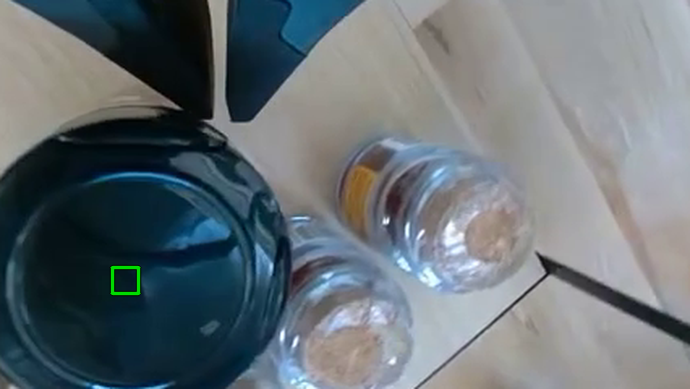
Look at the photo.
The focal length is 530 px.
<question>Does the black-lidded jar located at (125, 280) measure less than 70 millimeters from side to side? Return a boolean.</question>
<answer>True</answer>
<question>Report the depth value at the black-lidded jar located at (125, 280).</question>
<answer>Approx. 71 millimeters</answer>
